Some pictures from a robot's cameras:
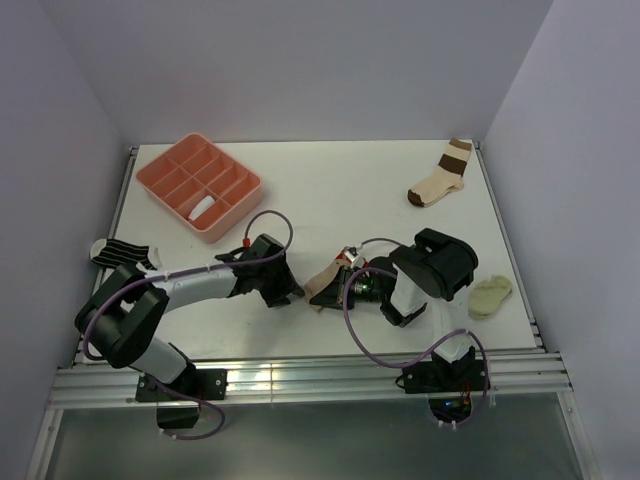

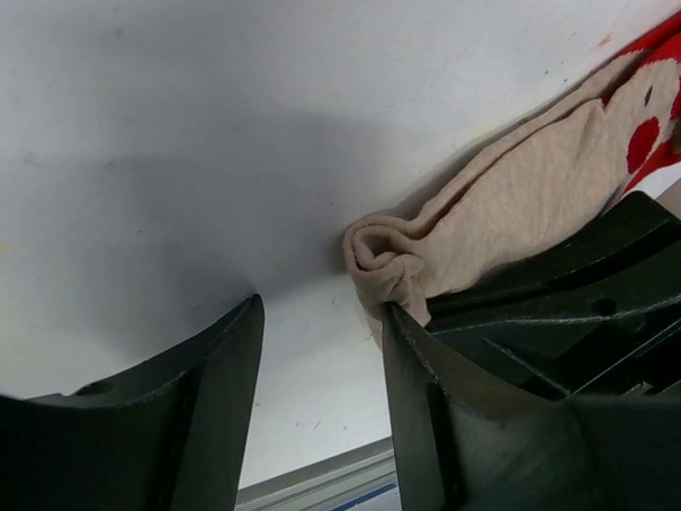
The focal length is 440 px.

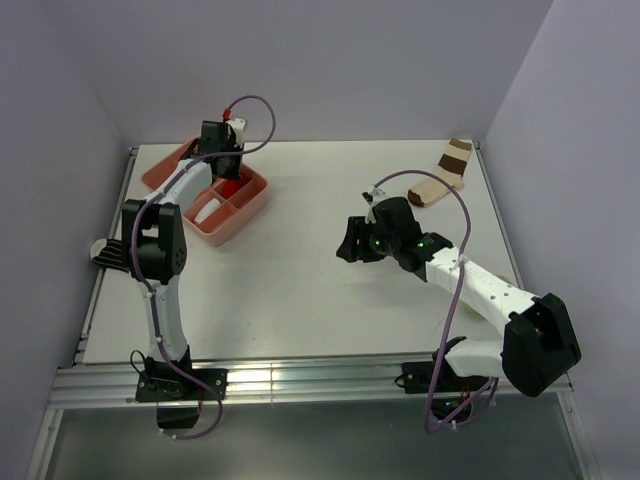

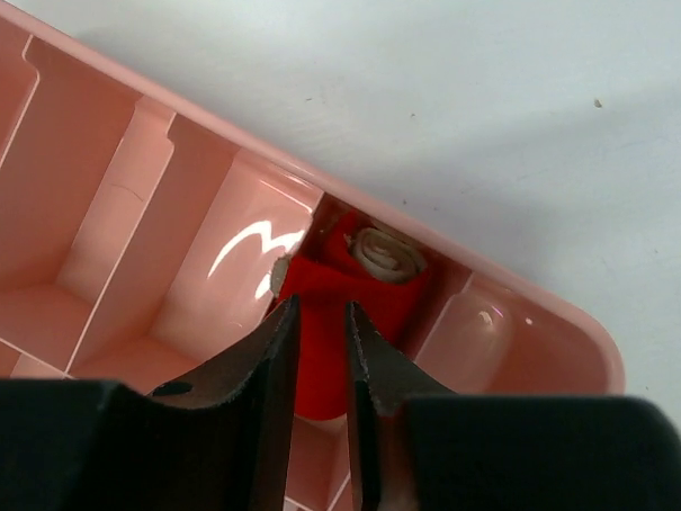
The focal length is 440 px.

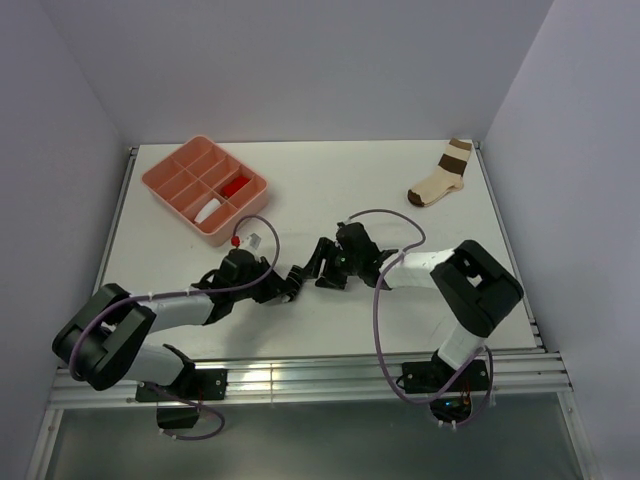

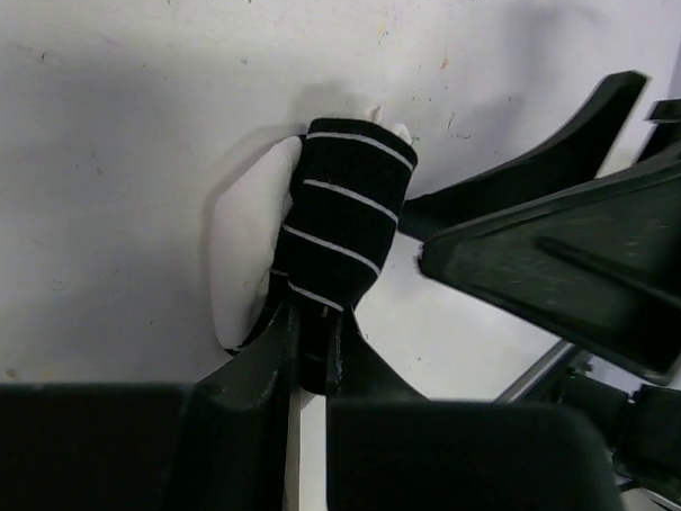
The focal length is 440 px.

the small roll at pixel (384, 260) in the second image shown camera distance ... 15 centimeters
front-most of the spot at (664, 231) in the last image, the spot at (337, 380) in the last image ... the spot at (337, 380) in the last image
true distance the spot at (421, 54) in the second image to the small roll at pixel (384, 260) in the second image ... 6 centimeters
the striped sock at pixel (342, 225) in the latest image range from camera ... 13 centimeters
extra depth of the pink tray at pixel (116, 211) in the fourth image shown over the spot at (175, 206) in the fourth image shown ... 4 centimeters
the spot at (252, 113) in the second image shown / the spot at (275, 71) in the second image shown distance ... 1 centimeter
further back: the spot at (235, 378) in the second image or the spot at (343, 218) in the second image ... the spot at (343, 218) in the second image
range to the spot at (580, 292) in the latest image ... 13 centimeters
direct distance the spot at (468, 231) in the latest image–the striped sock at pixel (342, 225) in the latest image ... 4 centimeters
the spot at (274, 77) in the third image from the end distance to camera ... 23 centimeters
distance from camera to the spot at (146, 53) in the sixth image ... 11 centimeters
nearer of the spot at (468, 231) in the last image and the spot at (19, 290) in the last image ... the spot at (19, 290) in the last image
